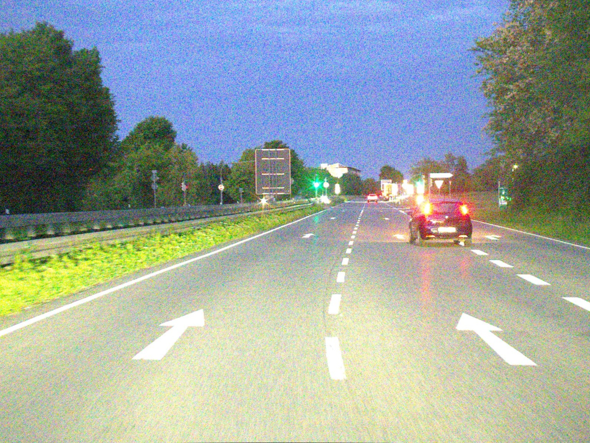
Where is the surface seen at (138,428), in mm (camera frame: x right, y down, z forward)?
(-1029, 1346, 8268)

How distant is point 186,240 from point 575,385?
20.9 m

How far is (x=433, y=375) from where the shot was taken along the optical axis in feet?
36.3

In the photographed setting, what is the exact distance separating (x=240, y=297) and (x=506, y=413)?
976 cm

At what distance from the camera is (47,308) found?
16.3 meters

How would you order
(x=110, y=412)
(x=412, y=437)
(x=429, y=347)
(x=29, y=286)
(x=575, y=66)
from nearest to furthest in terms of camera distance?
(x=412, y=437)
(x=110, y=412)
(x=429, y=347)
(x=29, y=286)
(x=575, y=66)

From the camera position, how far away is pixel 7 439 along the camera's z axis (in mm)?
7776

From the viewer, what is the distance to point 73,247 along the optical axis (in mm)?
22581

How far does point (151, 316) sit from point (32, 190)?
5786cm

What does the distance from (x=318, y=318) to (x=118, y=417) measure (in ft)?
23.6

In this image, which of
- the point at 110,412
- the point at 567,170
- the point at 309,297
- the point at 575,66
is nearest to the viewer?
the point at 110,412

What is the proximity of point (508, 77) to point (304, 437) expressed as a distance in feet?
220

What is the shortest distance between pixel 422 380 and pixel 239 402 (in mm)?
1903

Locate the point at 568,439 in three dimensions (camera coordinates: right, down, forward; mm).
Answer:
(1735, 1375, 8052)

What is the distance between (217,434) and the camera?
26.7ft

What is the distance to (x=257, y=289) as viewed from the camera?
20.2 m

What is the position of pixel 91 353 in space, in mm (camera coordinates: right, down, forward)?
(-1935, 1246, 11974)

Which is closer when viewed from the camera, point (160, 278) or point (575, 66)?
point (160, 278)

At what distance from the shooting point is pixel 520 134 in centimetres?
7482

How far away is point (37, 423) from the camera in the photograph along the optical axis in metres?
8.39

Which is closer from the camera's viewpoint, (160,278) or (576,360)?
(576,360)

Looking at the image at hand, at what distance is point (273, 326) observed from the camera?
14716 mm

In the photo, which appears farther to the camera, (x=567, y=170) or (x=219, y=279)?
(x=567, y=170)
